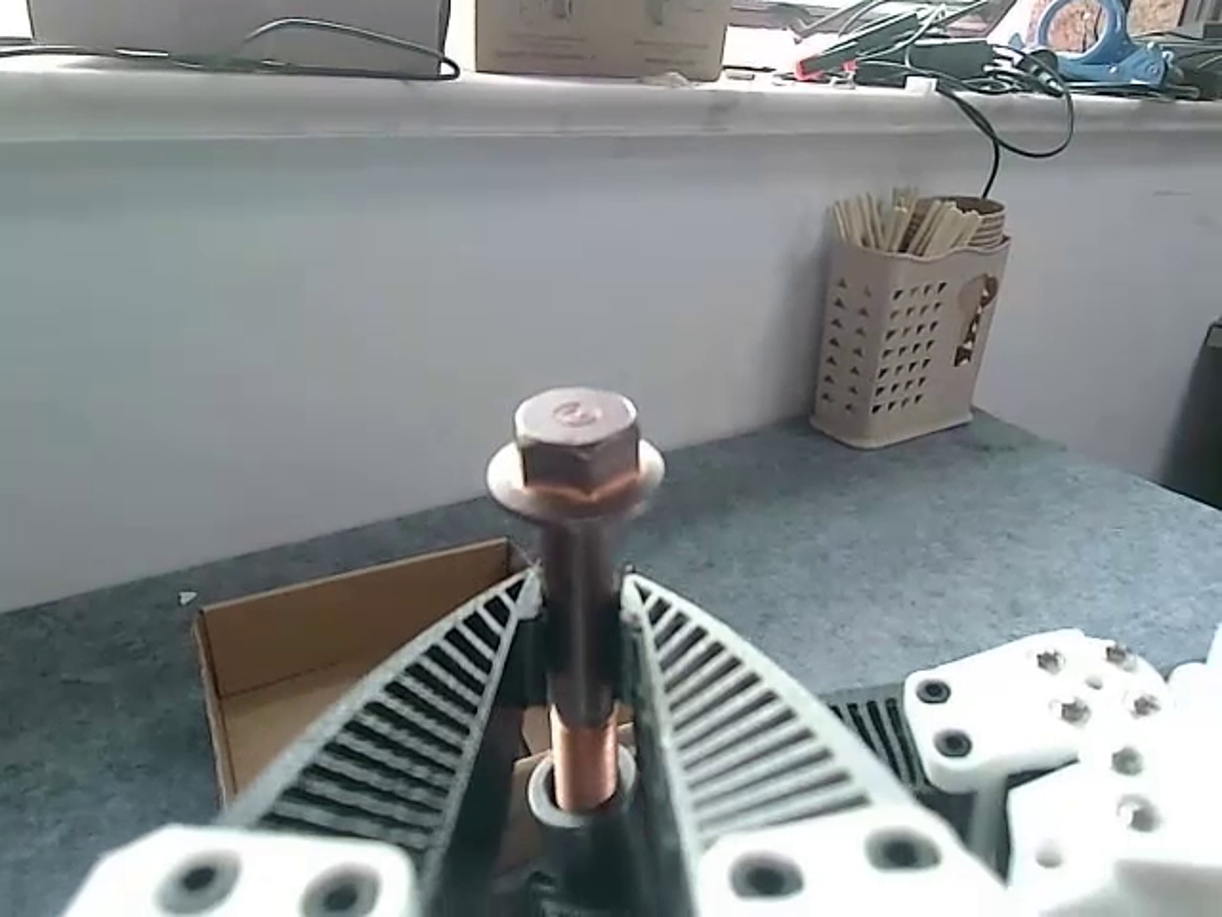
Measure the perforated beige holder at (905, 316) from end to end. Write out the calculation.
True size ≈ 15.2 cm
Endpoints: (893, 442), (919, 259)
Size in pixels = sqrt((919 - 893)^2 + (442 - 259)^2) = 185 px
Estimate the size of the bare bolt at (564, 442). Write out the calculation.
True size ≈ 1.4 cm
Endpoints: (516, 442), (638, 442)
Size in pixels = 638 - 516 = 122 px
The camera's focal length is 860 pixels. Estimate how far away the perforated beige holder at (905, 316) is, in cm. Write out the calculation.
Depth = focal length * true size / size in pixels = 860 * 15.2 / 185 = 70.7 cm
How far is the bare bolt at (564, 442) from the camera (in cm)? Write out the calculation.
Depth = focal length * true size / size in pixels = 860 * 1.4 / 122 = 9.9 cm
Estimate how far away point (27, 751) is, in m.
0.37
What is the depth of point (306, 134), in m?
0.43
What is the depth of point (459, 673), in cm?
10.6
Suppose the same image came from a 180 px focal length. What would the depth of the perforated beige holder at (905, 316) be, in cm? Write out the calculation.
Depth = focal length * true size / size in pixels = 180 * 15.2 / 185 = 14.8 cm
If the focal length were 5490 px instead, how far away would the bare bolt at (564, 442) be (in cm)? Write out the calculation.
Depth = focal length * true size / size in pixels = 5490 * 1.4 / 122 = 63.0 cm
